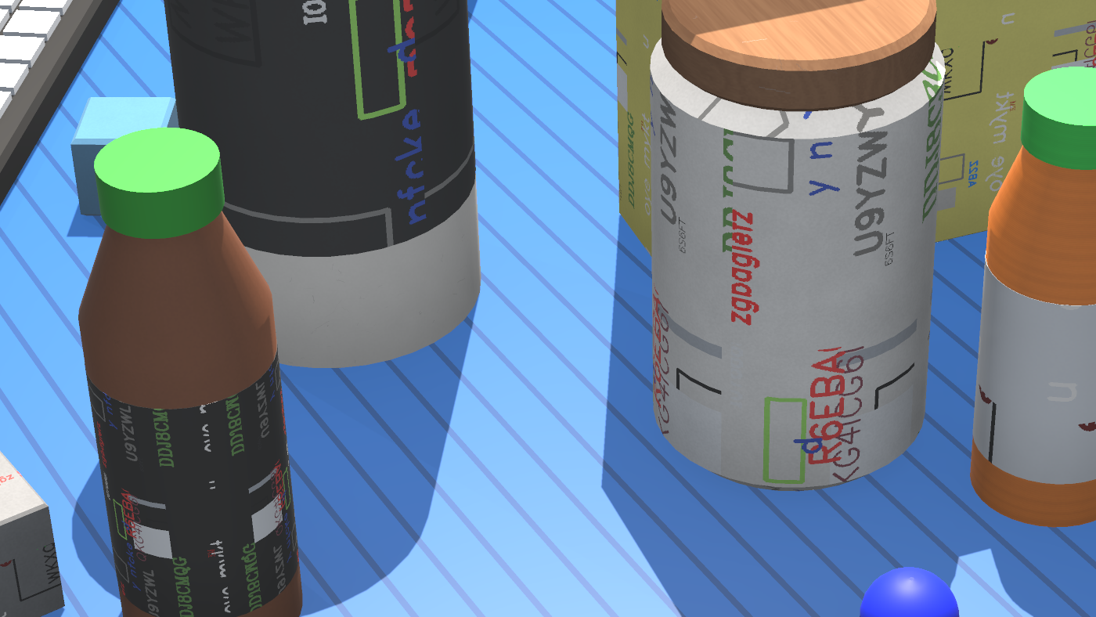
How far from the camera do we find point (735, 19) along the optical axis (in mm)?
721

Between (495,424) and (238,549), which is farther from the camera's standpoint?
(495,424)

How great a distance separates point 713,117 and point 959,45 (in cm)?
15.5

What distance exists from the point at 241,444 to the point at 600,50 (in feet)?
1.11

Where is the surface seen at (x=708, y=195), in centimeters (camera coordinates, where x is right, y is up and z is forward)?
(4.2, 3.0, 73.0)

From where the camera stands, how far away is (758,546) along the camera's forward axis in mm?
762

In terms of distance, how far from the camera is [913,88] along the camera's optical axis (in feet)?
2.37

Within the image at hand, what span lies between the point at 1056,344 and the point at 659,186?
0.11 meters

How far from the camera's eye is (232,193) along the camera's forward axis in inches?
31.94

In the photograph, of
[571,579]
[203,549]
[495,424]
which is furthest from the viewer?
[495,424]

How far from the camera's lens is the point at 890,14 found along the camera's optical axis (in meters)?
0.72

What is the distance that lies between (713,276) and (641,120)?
128 millimetres

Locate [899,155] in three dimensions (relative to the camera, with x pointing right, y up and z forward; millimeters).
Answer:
(91, 40, 723)

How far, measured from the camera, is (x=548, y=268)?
0.88 meters

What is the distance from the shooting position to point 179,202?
2.163 ft

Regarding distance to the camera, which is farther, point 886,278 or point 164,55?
point 164,55

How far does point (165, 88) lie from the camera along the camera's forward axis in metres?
0.98
